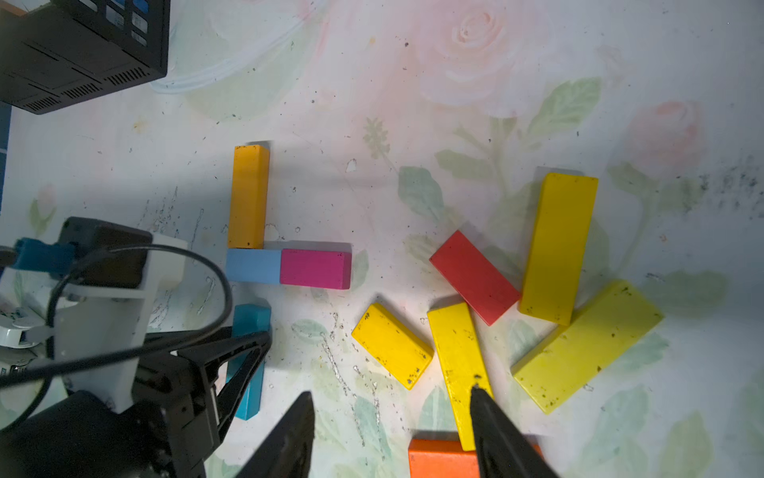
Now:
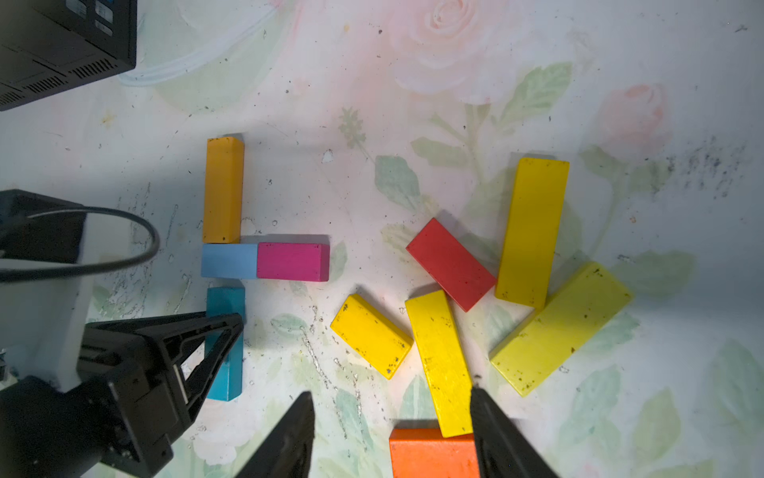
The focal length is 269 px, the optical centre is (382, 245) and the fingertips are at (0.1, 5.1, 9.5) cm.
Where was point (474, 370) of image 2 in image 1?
[496, 384]
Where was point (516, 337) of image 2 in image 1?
[540, 353]
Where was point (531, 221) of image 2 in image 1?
[558, 236]
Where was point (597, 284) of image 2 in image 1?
[626, 303]
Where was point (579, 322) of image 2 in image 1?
[606, 340]
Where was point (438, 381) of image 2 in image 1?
[459, 393]
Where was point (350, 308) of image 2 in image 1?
[371, 317]
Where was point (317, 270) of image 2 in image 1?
[339, 278]
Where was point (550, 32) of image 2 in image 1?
[579, 48]
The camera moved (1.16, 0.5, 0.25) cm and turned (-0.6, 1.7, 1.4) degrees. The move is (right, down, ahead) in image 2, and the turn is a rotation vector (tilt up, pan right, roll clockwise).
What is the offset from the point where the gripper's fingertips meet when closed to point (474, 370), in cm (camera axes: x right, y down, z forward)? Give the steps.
Same point in image 1: (496, 384)
Lens distortion: small
With the camera's turn undone = (496, 384) rotated by (0.6, -1.7, -1.4) degrees = (489, 376)
Disparity in x = 489 - 474 = 15 px
Pixels from centre = 489 - 382 = 107 px
Depth = (focal length * move right - pixels from centre * move ahead) / disparity = (269 * 1.16 - 107 * 0.25) / 15 = (312.04 - 26.75) / 15 = 285.29 / 15 = 19.0 cm
Right of the camera ≈ 6.5 cm
Down from the camera ≈ 8.3 cm
Offset = (right, down, depth) - fingertips = (6.5, 8.3, 19.0) - (0.1, 5.1, 9.5) = (6.4, 3.2, 9.5) cm
Between the fingers? no
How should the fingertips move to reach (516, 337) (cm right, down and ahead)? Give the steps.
Same point in image 1: (540, 353)
Lens distortion: small
With the camera's turn undone = (540, 353) rotated by (0.6, -1.7, -1.4) degrees = (531, 344)
Disparity in x = 531 - 516 = 15 px
Pixels from centre = 531 - 382 = 149 px
Depth = (focal length * move right - pixels from centre * move ahead) / disparity = (269 * 1.16 - 149 * 0.25) / 15 = (312.04 - 37.25) / 15 = 274.79 / 15 = 18.3 cm
Right of the camera ≈ 9.1 cm
Down from the camera ≈ 5.9 cm
Offset = (right, down, depth) - fingertips = (9.1, 5.9, 18.3) - (0.1, 5.1, 9.5) = (9.0, 0.8, 8.8) cm
Between the fingers? no
